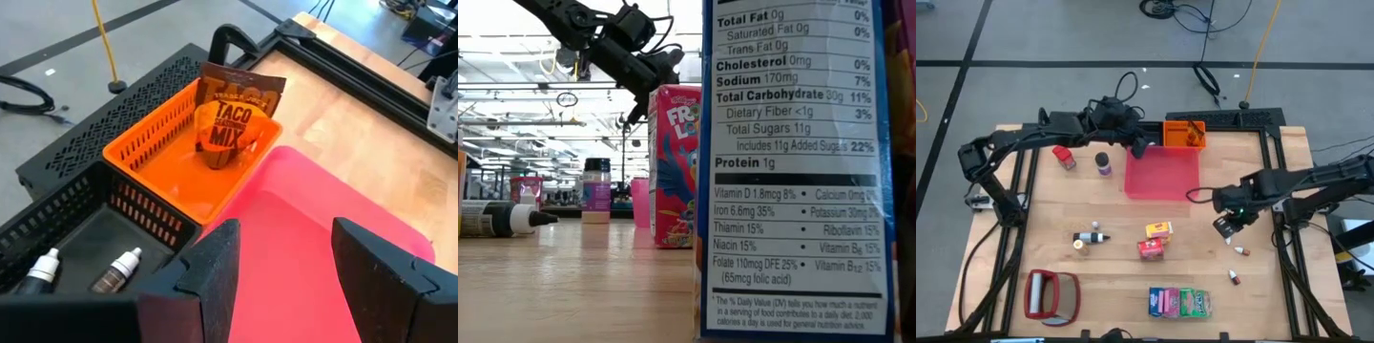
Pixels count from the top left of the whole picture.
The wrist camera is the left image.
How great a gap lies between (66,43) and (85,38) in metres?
0.107

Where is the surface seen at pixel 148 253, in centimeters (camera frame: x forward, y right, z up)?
(28.3, -7.2, -7.3)

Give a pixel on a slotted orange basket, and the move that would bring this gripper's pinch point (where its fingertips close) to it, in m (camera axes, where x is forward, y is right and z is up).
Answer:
(153, 163), offset (0.229, -0.098, 0.029)

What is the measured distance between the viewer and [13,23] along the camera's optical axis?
64.31 inches

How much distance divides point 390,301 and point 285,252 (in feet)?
0.847

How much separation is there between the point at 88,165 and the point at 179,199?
95 mm

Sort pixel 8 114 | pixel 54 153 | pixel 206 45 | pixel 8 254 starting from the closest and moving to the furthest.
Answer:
pixel 8 254 → pixel 54 153 → pixel 8 114 → pixel 206 45

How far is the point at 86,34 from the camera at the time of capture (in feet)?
5.594

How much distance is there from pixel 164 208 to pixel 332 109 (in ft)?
1.063

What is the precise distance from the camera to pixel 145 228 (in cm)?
29.1

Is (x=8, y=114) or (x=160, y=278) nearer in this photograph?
(x=160, y=278)

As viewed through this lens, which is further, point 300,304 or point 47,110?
point 47,110

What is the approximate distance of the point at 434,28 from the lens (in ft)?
7.790

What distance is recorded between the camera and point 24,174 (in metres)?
0.596

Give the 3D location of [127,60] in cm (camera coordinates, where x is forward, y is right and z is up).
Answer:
(165.8, -52.5, 57.9)

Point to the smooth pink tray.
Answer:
[330,237]

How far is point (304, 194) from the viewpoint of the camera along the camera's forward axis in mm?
333

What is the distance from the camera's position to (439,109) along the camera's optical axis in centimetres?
49.9

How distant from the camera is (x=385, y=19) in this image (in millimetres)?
2788
